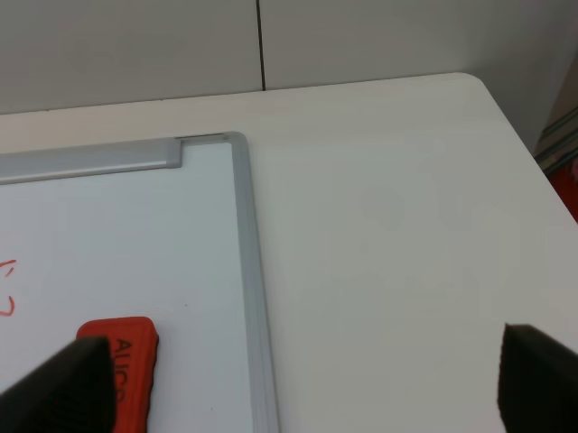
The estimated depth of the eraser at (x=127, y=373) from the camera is 39 centimeters.
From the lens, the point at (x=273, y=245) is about 50 centimeters away.
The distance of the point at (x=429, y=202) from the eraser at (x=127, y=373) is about 32 centimeters.
